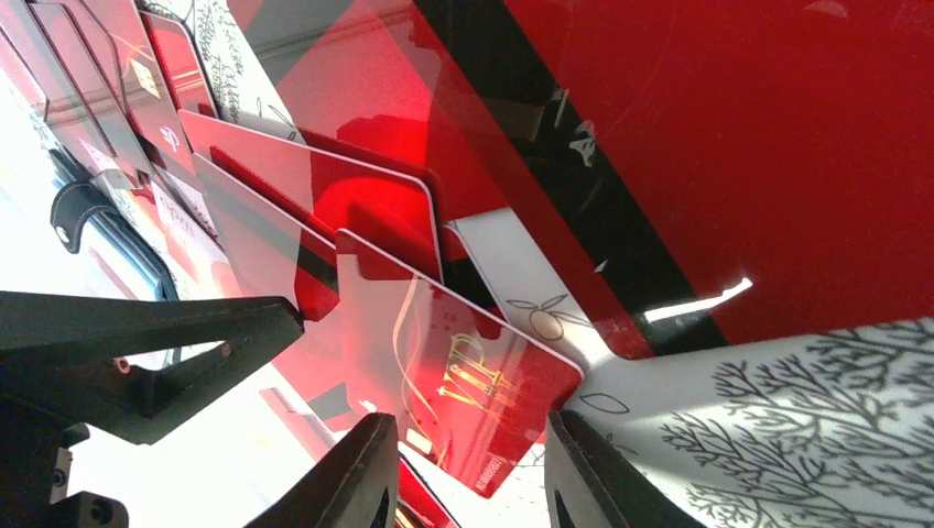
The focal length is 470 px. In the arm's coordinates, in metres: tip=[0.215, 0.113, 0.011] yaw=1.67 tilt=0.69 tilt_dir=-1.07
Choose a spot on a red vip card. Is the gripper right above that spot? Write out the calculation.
Red vip card: at (445, 369)
Where the gripper would land: (502, 407)
Gap right in the picture ≈ -0.016 m
Gap up in the picture ≈ 0.002 m
Picture right, in the arm's axes = (cos(yaw), sin(yaw)) = (cos(1.67), sin(1.67)) = (-0.099, 0.995)
Picture up, in the arm's axes = (-sin(yaw), cos(yaw)) = (-0.995, -0.099)
Move = gap right * picture right + gap up * picture up = -0.016 * (-0.099, 0.995) + 0.002 * (-0.995, -0.099) = (0.000, -0.016) m
New position = tip + move = (0.215, 0.113) + (0.000, -0.016) = (0.215, 0.097) m
Distance to move = sqrt(0.000^2 + (-0.016)^2) = 0.016 m
Lined up (within 0.02 m)? 0.016 < 0.02, so yes
